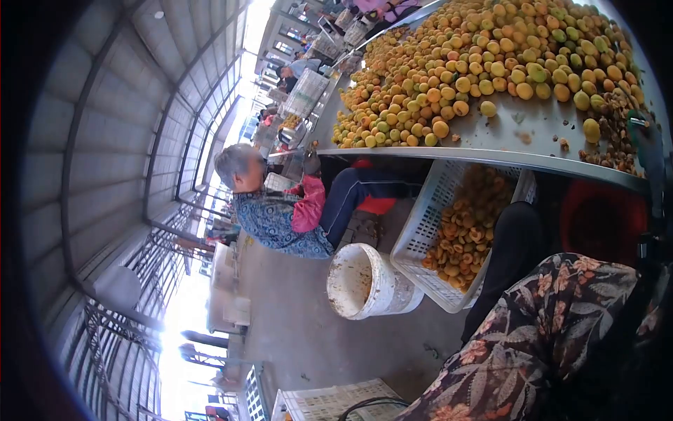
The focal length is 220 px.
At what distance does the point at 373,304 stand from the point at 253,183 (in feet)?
2.273

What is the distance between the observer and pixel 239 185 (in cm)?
86.1

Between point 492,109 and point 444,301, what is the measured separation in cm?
55.0

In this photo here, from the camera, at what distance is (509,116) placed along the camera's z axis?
0.400 meters

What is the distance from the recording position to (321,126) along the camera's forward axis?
1474mm

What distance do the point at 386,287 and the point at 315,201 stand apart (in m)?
0.460

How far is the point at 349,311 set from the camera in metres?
0.841

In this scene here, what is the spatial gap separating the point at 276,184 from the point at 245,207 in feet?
3.937

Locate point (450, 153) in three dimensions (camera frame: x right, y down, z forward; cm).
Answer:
(27.4, -15.0, 54.2)

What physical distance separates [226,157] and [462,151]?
2.844ft

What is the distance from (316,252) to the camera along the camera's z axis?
3.311ft

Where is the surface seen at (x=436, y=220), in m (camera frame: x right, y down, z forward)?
(0.312, 0.048, 0.751)

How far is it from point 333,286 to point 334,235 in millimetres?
237

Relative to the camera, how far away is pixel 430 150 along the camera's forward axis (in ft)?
1.918

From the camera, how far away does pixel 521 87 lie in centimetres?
34.3

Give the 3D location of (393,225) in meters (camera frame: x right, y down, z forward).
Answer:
(0.225, 0.097, 1.149)

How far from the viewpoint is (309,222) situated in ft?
2.984

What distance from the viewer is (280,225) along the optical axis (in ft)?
2.873
